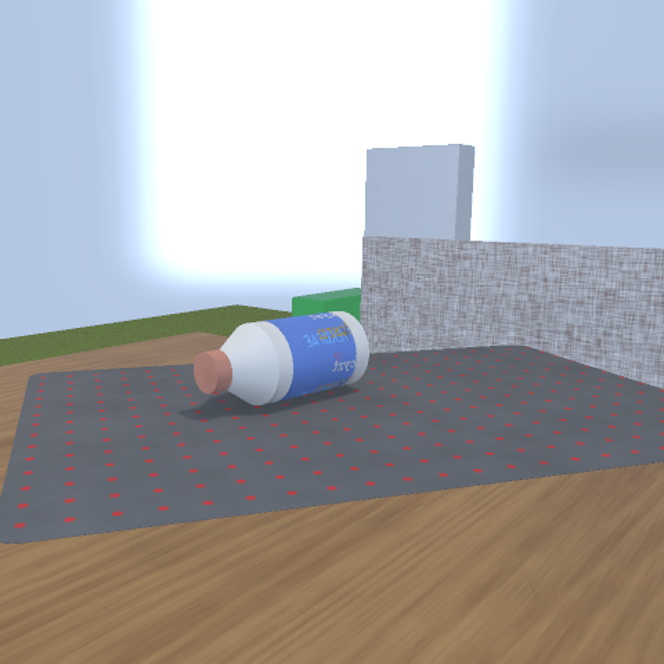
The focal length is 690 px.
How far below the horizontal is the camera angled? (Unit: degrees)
approx. 10°
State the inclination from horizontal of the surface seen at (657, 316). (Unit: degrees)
approx. 90°
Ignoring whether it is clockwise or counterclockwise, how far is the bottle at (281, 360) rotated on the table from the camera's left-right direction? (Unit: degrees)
approx. 45°
